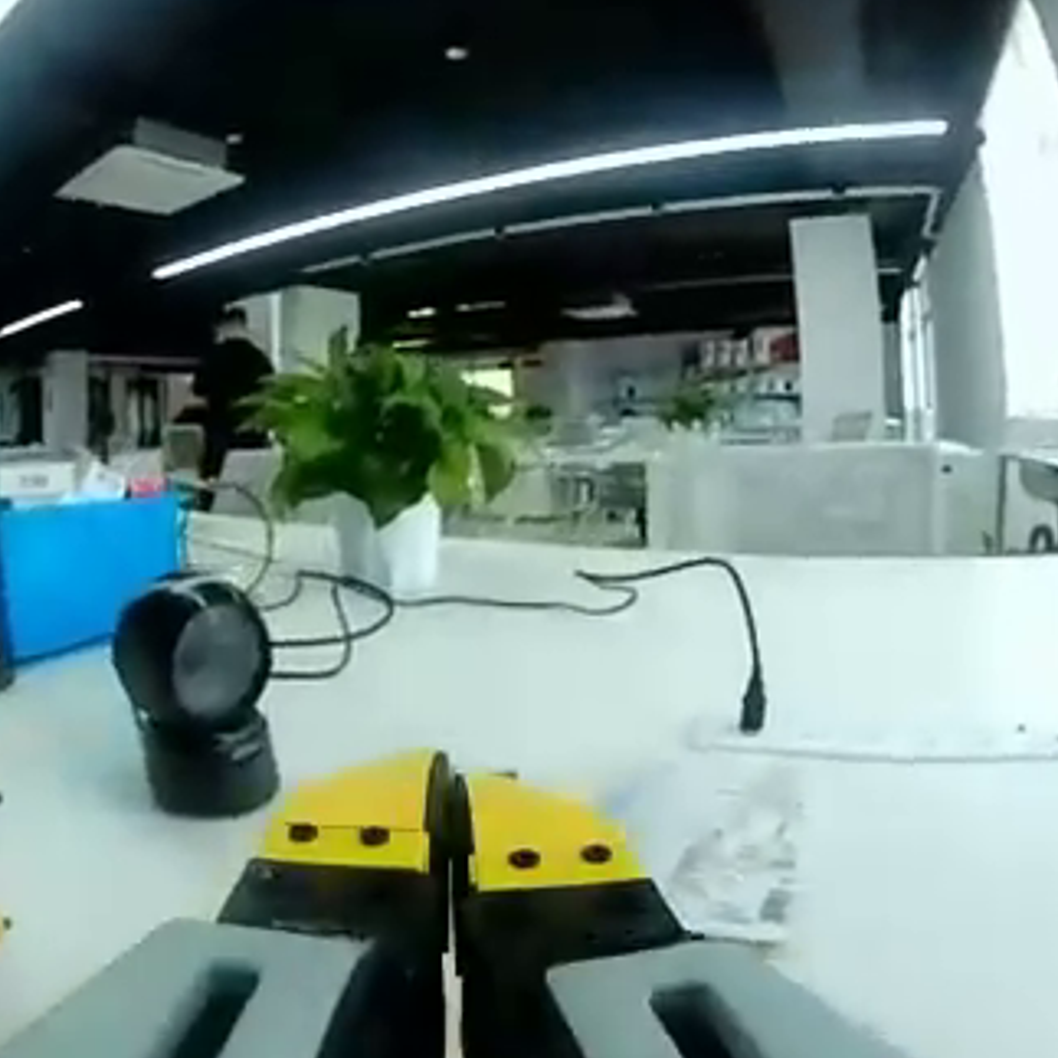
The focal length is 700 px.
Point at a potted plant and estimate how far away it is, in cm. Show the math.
Position in the image: (388, 437)
Endpoints: (277, 376), (453, 507)
Size in pixels = sqrt((453 - 277)^2 + (507 - 376)^2) = 219 px
Actual size ≈ 27.4 cm
Depth = focal length * actual size / size in pixels = 700 * 27.4 / 219 = 87.6 cm
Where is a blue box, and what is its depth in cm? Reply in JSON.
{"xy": [54, 571], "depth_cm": 55.9}
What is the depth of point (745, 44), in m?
2.772
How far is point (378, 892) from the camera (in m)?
0.070
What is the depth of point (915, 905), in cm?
21.1
